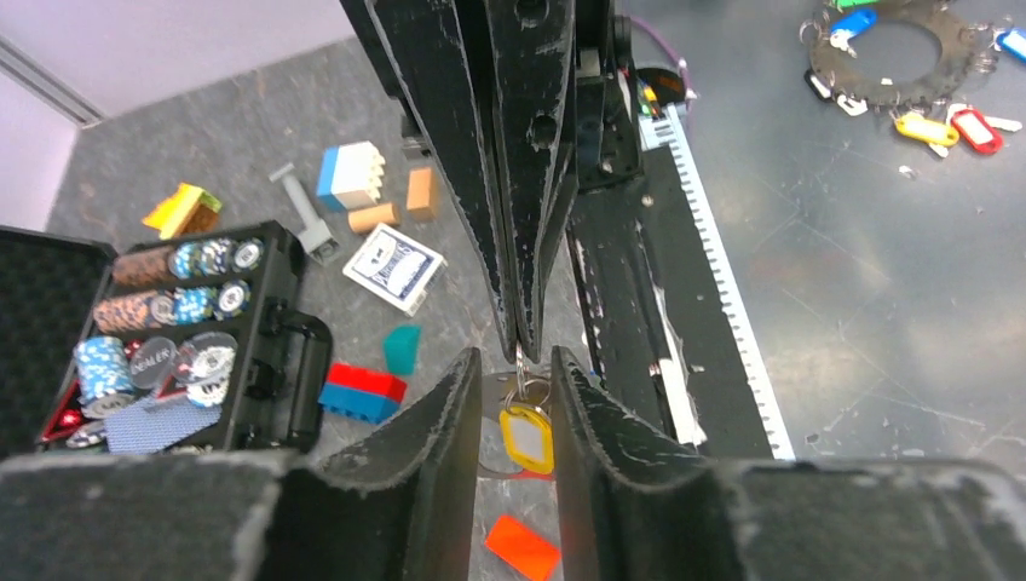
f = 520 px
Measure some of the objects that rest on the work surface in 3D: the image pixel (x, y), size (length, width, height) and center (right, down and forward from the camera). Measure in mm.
1. wooden cylinder: [363, 220], [54, 20, 21], [-145, -74, 561] mm

